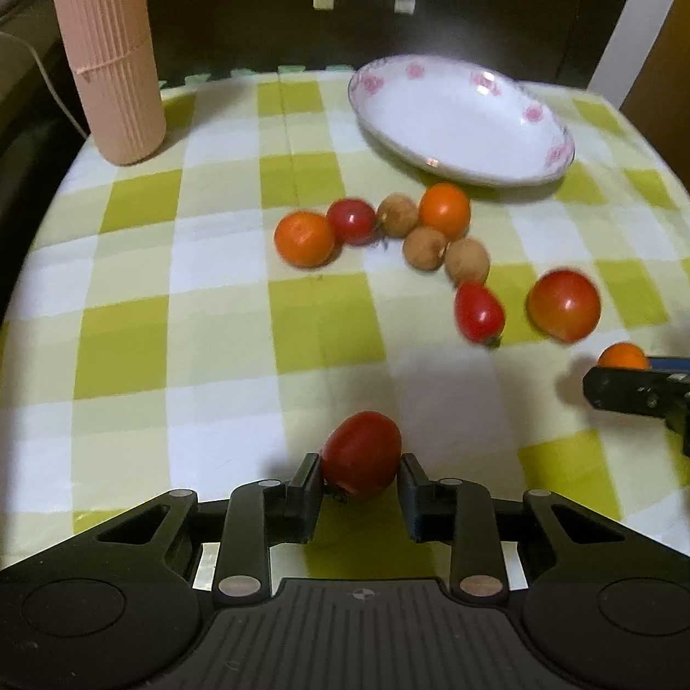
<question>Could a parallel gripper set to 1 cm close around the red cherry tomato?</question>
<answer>No.</answer>
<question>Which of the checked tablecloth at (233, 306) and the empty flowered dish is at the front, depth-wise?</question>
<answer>The checked tablecloth.</answer>
